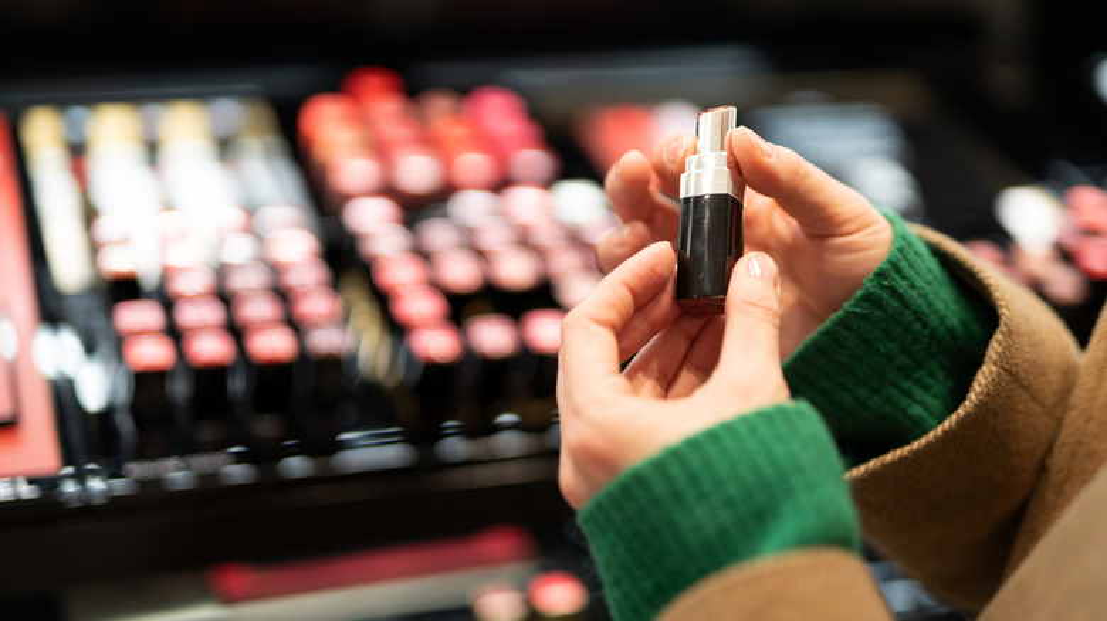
<question>Does the camera see the black lipstick tube at 708,216 at a greater distance than pixel 806,529?</question>
<answer>Yes.</answer>
<question>How far away does pixel 846,427 sit from the point where this was shot?</question>
<answer>Close to 700 mm.</answer>
<question>the depth at pixel 1011,481?</question>
<answer>Looks like 691 mm.</answer>
<question>Pixel 995,467 is how far from the black lipstick tube at 708,216?</question>
<answer>Roughly 188 mm in a straight line.</answer>
